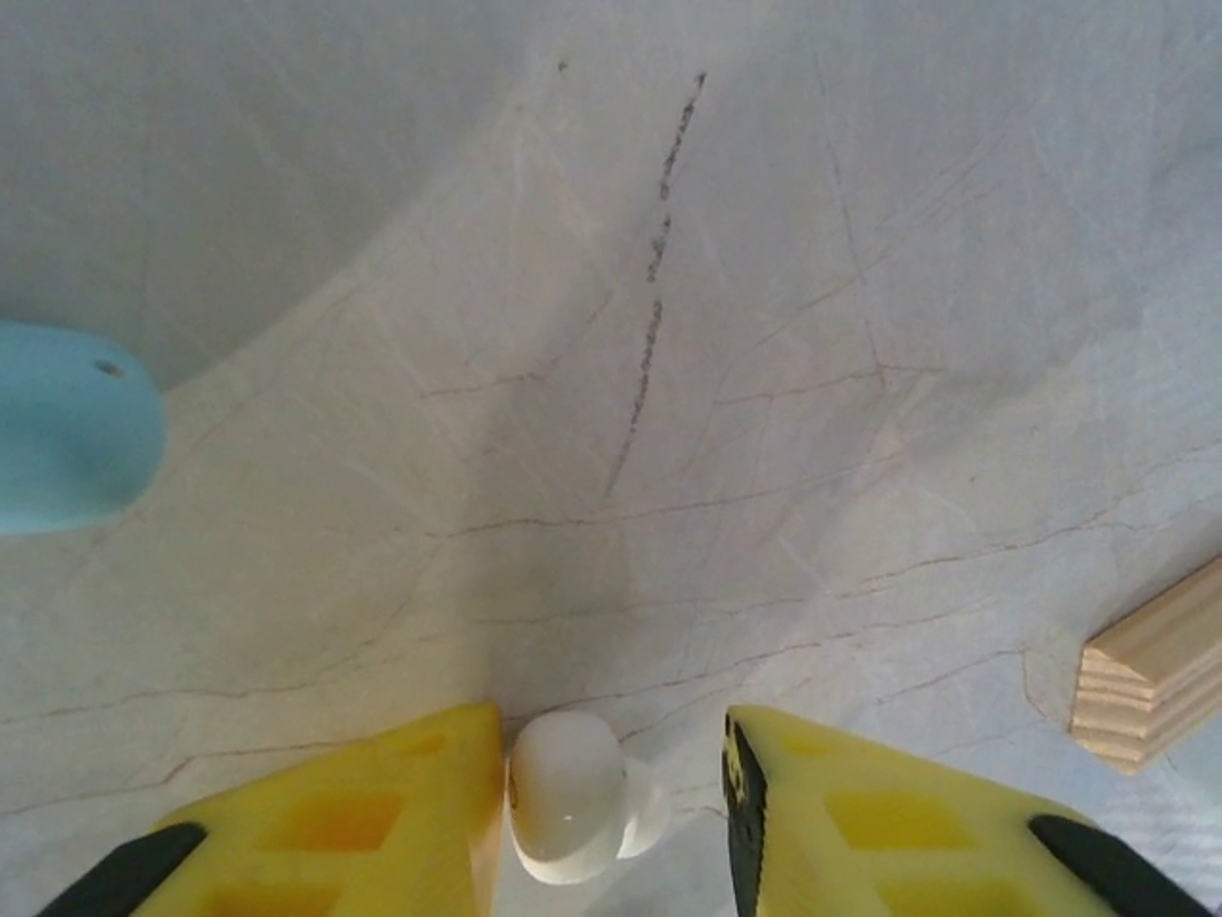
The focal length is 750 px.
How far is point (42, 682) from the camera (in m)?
0.068
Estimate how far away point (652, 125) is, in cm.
7.4
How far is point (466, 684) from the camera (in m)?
0.089
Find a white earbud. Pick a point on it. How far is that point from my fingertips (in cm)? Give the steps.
Where the fingertips would meet: at (613, 744), depth ~ 9.3 cm
White earbud: at (568, 797), depth ~ 8.9 cm
Ahead = object depth - fingertip depth = 8.9 - 9.3 = -0.4 cm
Right of the fingertips ~ -0.6 cm
Down from the fingertips ~ 0.5 cm
Distance = sqrt(ahead**2 + right**2 + down**2) = sqrt((-0.4)**2 + (-0.6)**2 + 0.5**2) = 0.9 cm
